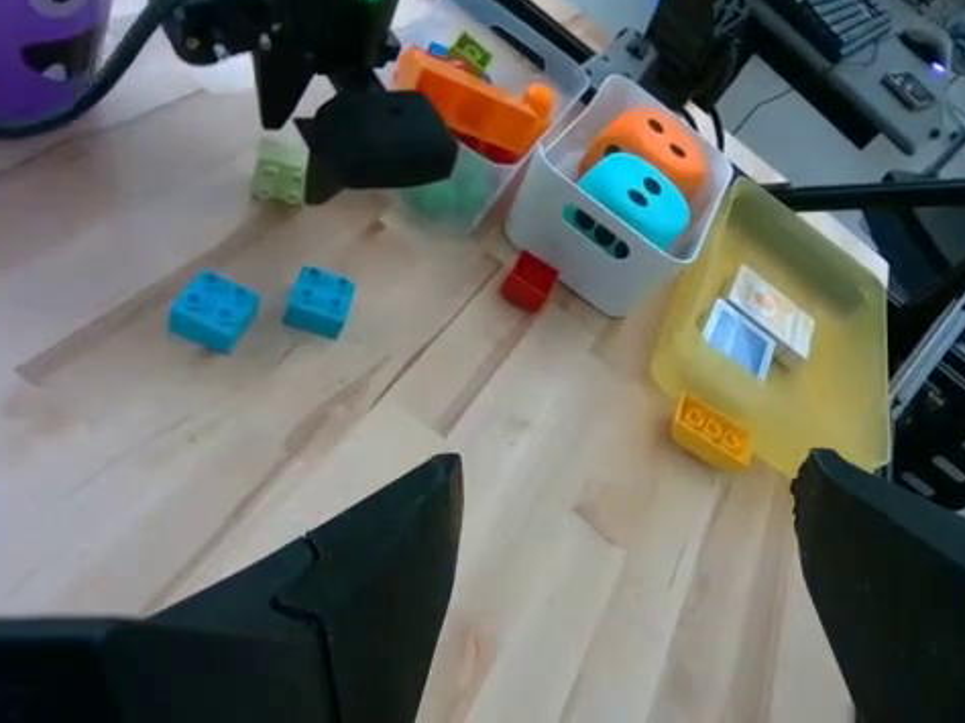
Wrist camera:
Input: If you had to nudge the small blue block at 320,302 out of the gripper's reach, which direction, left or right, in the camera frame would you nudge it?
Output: left
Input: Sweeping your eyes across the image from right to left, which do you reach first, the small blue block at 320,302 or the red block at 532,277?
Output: the red block
